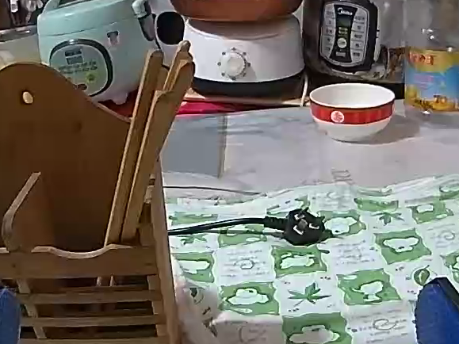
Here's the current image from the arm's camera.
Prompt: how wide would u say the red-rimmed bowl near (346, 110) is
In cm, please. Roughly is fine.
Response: ~11 centimetres

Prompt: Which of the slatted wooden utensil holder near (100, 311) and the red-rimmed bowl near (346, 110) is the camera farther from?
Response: the red-rimmed bowl

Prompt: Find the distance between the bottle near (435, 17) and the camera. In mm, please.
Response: ~656 millimetres

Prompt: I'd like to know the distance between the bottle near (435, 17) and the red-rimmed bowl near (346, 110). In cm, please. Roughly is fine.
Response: ~21 centimetres

